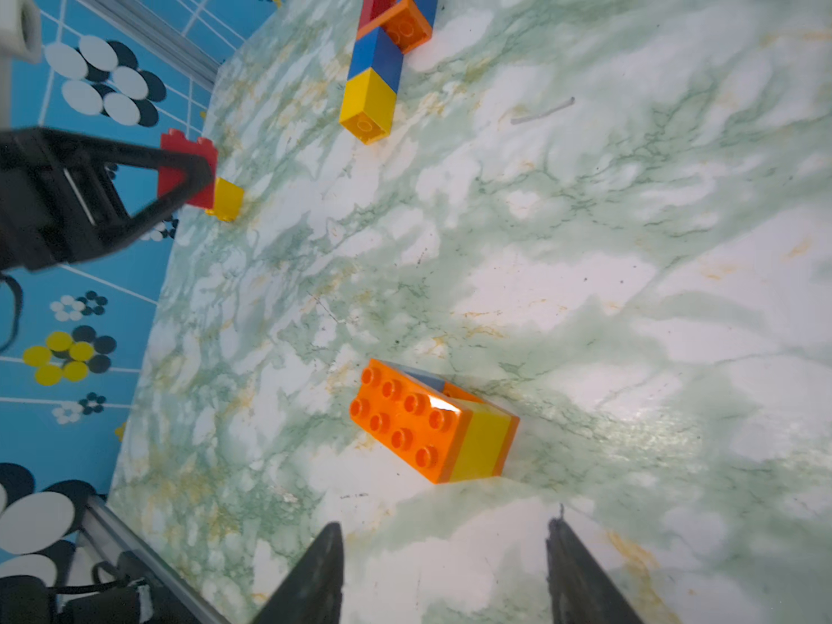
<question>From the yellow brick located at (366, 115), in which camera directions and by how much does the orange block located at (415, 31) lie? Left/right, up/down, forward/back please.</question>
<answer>39 mm right, 71 mm up, 9 mm forward</answer>
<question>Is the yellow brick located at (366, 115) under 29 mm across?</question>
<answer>Nope</answer>
